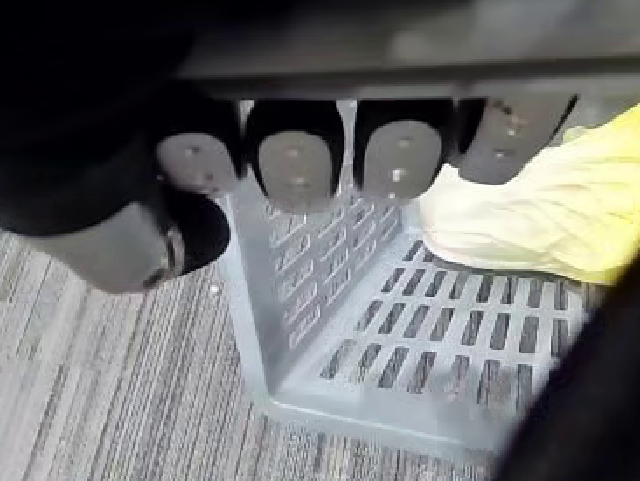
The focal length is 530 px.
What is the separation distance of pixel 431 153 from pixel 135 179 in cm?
4.5

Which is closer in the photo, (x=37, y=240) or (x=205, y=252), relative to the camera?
(x=37, y=240)

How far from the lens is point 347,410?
23.6cm

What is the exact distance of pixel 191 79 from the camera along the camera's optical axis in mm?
73

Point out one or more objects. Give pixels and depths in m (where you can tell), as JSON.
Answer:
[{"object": "leafy cabbage", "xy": [588, 198]}, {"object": "basket", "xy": [361, 347], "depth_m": 0.275}]

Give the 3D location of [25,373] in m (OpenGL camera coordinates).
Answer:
(-0.414, -0.187, -0.734)

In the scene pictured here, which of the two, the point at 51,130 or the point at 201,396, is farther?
the point at 201,396

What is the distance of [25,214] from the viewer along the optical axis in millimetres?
71

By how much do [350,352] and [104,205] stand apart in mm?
211

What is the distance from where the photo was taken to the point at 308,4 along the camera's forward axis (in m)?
0.063

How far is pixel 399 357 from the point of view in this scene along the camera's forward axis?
270 mm

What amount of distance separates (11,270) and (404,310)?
710 mm

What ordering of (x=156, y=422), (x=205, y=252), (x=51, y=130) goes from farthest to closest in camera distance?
(x=156, y=422), (x=205, y=252), (x=51, y=130)

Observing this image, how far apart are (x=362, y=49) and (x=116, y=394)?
2.390 ft

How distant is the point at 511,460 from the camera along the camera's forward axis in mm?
58

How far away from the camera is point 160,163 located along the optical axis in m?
0.084

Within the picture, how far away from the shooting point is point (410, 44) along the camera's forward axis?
0.213 ft

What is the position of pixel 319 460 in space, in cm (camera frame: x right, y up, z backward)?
(-0.1, -26.1, -62.3)
